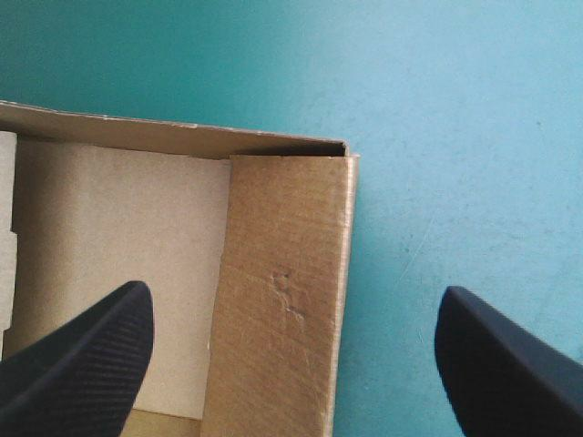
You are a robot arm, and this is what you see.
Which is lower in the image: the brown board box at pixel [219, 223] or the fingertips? the fingertips
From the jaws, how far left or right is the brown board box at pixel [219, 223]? left by 51mm
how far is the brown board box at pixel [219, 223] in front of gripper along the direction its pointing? ~183mm
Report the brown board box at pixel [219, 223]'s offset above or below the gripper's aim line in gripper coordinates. down by 55mm
